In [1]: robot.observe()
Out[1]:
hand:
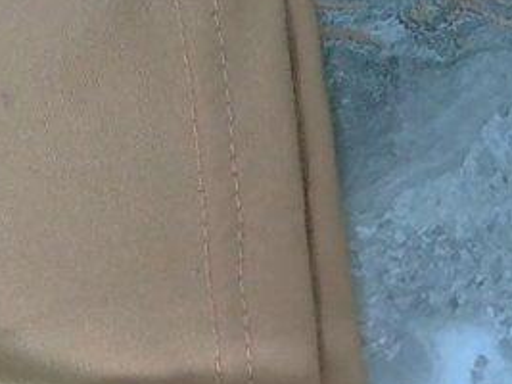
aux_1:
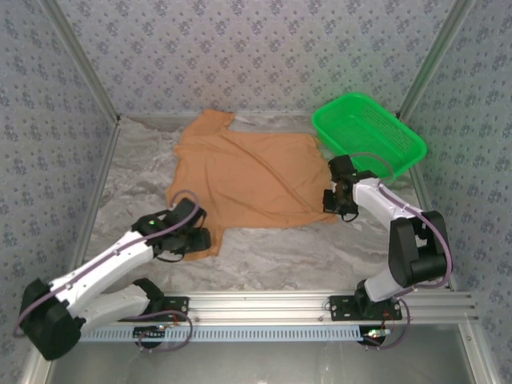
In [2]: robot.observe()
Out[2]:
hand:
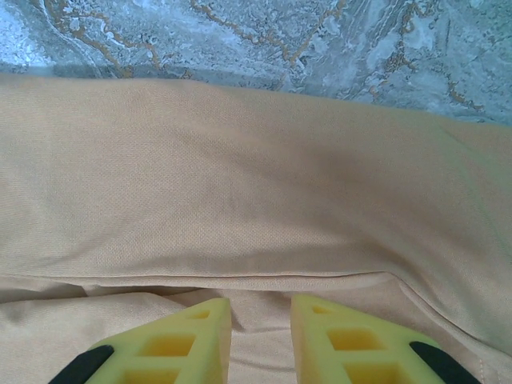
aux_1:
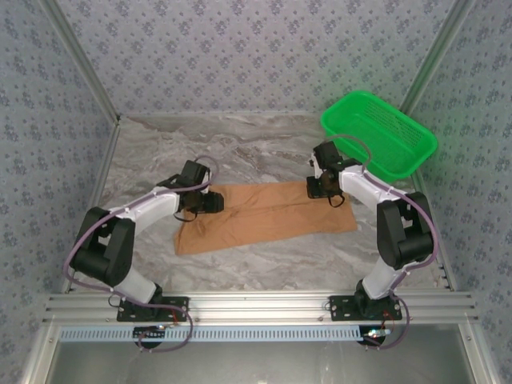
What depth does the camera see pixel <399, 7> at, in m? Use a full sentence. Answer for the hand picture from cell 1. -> The estimated depth of pixel <399, 7> from the camera is 0.123 m.
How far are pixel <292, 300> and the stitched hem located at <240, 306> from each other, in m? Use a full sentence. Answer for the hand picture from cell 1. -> Pixel <292, 300> and the stitched hem located at <240, 306> sit about 0.009 m from each other.
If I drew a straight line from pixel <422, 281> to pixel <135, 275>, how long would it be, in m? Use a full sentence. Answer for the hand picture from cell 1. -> Going straight from pixel <422, 281> to pixel <135, 275> covers 0.049 m.
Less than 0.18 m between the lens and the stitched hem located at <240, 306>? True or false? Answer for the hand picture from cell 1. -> True.
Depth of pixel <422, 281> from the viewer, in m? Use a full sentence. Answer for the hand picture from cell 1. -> The estimated depth of pixel <422, 281> from the camera is 0.127 m.
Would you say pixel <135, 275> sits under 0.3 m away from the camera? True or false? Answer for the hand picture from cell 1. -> True.
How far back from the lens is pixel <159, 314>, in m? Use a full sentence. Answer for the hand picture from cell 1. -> The image puts pixel <159, 314> at a depth of 0.127 m.
